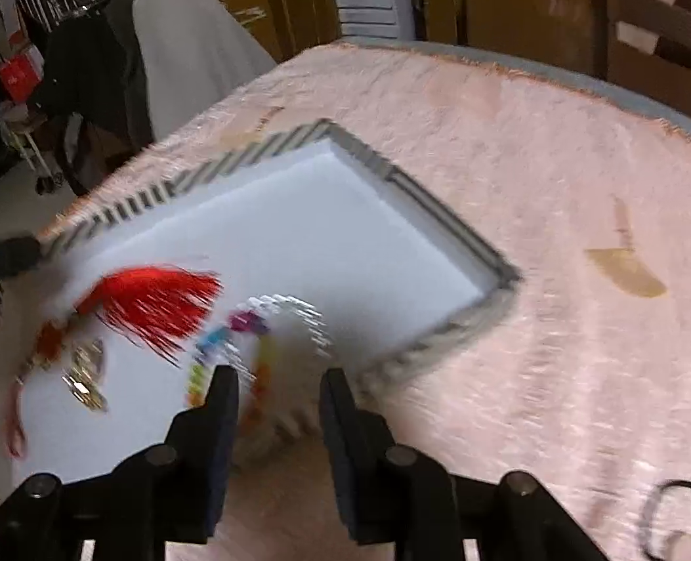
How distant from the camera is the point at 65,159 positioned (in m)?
0.857

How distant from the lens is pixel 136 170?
0.387m

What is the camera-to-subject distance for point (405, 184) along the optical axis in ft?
0.897

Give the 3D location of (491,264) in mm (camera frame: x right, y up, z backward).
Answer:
(85, 9, -223)

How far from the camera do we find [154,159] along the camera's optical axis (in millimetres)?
399

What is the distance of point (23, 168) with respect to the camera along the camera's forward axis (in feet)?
7.379

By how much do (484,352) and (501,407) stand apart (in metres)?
0.035

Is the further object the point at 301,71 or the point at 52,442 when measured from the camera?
the point at 301,71

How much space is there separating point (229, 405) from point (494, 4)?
1.072m

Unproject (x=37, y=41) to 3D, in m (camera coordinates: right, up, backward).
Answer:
(-2.019, 1.681, -1.780)

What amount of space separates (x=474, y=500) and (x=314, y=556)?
0.123 metres

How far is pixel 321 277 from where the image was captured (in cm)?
26.1

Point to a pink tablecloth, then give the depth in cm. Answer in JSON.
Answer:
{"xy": [555, 234], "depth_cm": 27.5}

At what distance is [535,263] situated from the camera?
0.258 meters

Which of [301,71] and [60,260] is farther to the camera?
[301,71]

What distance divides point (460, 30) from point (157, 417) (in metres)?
1.123

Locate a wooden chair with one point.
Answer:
(673,44)

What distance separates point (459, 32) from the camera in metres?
0.918

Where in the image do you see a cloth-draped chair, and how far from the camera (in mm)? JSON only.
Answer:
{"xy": [188, 37], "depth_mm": 731}

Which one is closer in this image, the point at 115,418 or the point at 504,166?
the point at 115,418
